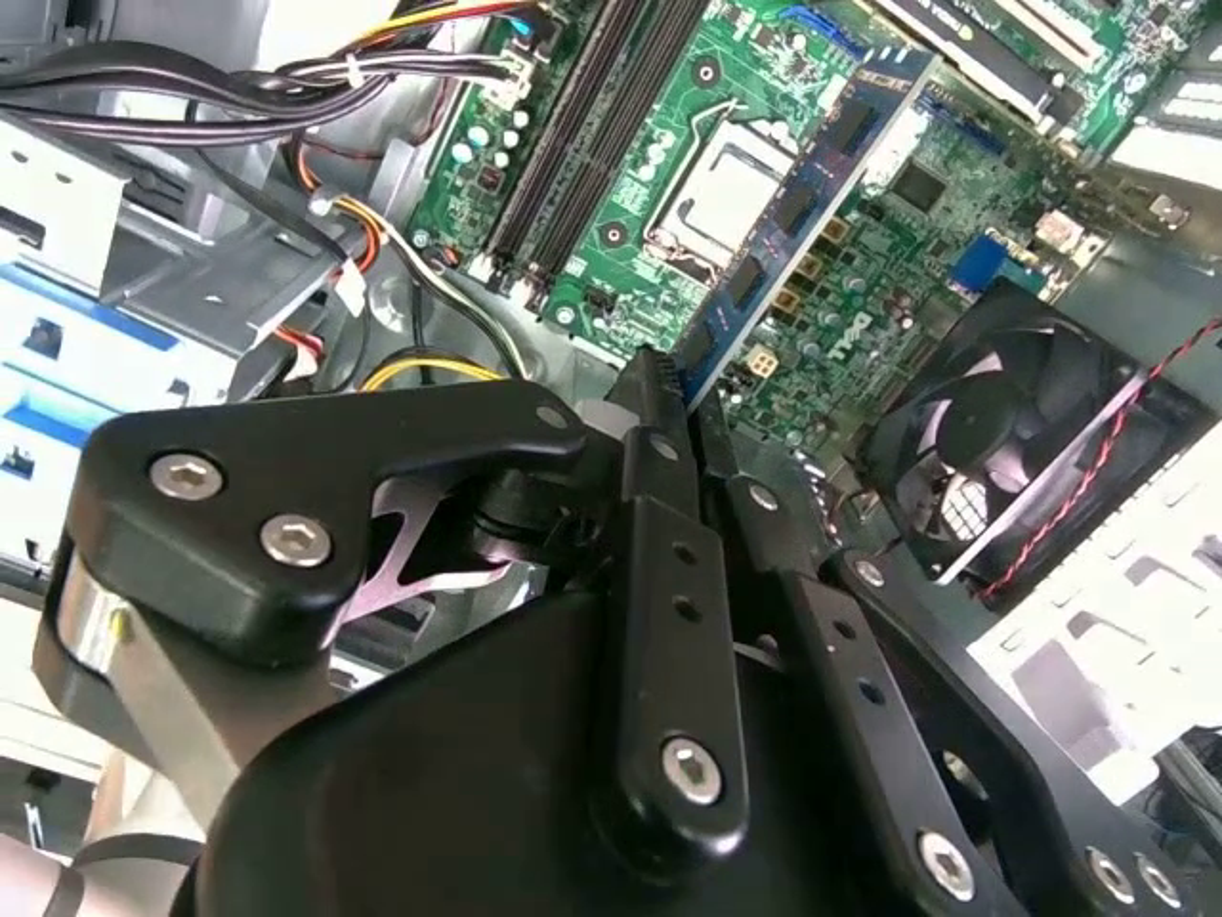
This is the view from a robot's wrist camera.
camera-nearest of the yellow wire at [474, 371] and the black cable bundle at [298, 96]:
The black cable bundle.
